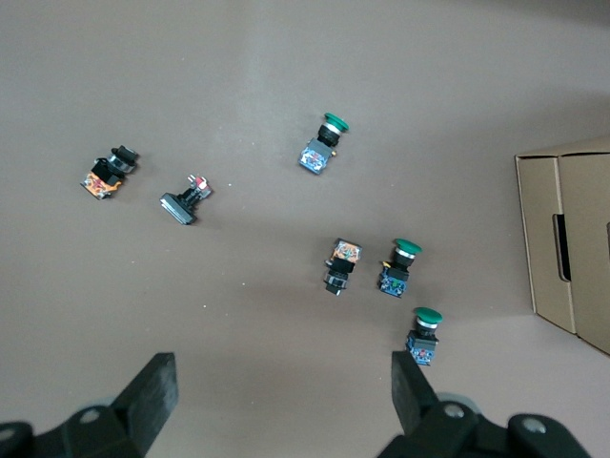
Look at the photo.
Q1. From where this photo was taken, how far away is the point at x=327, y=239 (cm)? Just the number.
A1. 53.9

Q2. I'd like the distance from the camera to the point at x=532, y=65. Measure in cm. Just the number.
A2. 51.3

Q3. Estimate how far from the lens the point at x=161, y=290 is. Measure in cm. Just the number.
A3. 54.4

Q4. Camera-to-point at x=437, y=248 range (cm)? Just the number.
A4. 54.6

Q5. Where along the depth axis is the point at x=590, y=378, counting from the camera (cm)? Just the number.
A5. 58.1

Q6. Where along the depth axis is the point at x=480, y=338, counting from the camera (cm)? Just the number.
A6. 56.7

